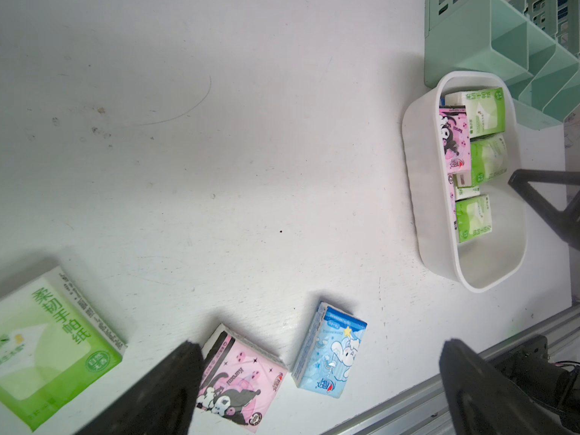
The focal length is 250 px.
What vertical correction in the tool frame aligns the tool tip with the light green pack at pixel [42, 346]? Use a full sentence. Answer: In the gripper's own frame, the vertical correction needed to align with the light green pack at pixel [42, 346] is 5.3 centimetres down.
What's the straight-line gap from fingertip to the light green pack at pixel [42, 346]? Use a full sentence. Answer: Right now, the light green pack at pixel [42, 346] is 18.5 centimetres from the gripper tips.
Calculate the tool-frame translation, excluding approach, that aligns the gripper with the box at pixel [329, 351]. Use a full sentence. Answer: Aligning the claw with the box at pixel [329, 351] in gripper coordinates takes 0.6 centimetres right and 14.0 centimetres down.
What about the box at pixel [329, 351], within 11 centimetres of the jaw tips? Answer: No.
